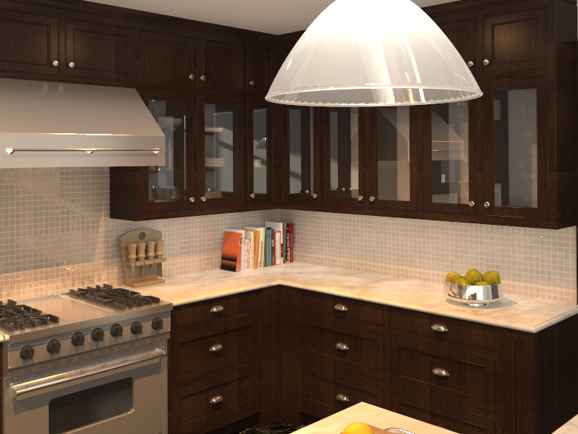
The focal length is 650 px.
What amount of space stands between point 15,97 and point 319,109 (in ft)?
6.54

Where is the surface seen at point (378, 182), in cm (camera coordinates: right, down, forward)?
(56, -22, 412)

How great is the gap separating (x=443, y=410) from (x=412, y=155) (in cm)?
143

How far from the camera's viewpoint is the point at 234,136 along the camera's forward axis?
4392 mm

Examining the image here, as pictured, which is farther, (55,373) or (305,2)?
(305,2)

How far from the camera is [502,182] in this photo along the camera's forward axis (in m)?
3.55

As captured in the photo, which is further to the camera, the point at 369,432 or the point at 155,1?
the point at 155,1

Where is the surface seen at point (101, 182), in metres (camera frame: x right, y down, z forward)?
(-1.16, -0.21, 4.01)

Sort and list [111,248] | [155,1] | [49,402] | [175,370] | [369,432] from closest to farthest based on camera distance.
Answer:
[369,432] → [49,402] → [155,1] → [175,370] → [111,248]

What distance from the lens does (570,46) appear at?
342cm

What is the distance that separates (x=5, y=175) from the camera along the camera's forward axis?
3.58m

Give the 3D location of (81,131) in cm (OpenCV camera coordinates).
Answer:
(-105, -43, 326)

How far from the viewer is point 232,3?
360 cm

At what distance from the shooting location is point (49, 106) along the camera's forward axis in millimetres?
3267

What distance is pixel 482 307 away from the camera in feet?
11.7

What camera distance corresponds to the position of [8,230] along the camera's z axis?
143 inches

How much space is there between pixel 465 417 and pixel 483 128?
4.99 ft

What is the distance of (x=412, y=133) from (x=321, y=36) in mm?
3121

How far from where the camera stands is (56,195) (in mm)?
3808

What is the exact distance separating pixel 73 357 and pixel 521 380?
2173mm

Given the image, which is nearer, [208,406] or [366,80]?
[366,80]

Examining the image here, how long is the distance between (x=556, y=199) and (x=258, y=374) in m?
2.10

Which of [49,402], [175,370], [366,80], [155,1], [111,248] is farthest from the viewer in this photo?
[111,248]
